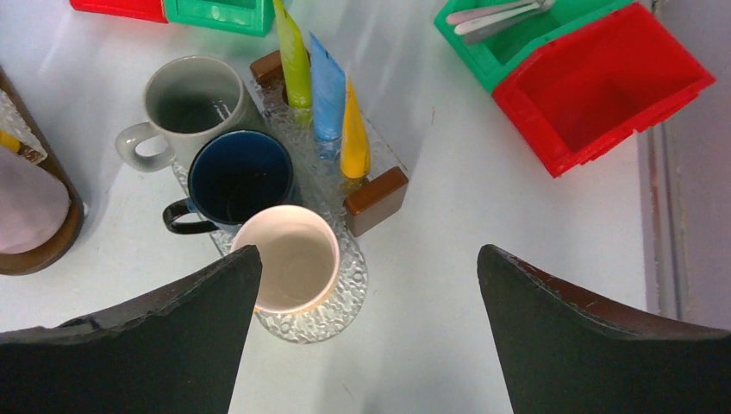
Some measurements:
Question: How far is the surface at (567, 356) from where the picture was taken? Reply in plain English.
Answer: The surface at (567, 356) sits 8.2cm from the camera.

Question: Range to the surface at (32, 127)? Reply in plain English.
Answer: The distance between the camera and the surface at (32, 127) comes out to 38.7cm.

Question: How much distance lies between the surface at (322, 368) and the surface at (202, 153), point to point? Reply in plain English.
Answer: The vector from the surface at (322, 368) to the surface at (202, 153) has a length of 22.0cm.

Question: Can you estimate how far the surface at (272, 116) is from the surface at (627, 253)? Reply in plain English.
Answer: A string stretched from the surface at (627, 253) to the surface at (272, 116) would measure 39.2cm.

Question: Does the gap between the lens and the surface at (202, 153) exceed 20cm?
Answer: yes

